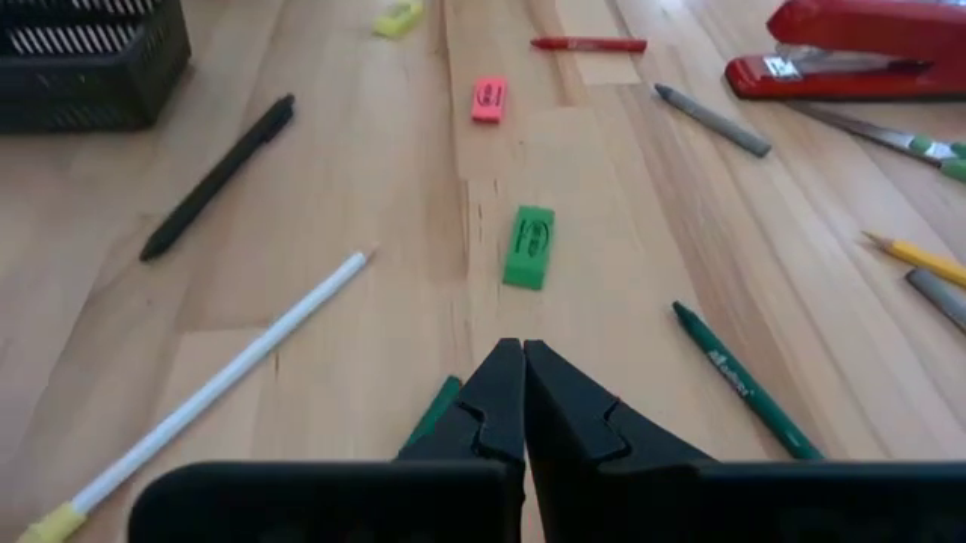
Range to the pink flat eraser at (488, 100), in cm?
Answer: 32.4 centimeters
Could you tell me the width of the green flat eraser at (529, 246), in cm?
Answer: 2.0 centimeters
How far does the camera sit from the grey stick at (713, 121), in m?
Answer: 0.313 meters
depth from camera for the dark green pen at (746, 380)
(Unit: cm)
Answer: 20.6 centimeters
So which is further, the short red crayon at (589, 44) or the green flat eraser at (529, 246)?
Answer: the short red crayon
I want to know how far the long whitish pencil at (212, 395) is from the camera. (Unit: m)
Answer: 0.204 meters
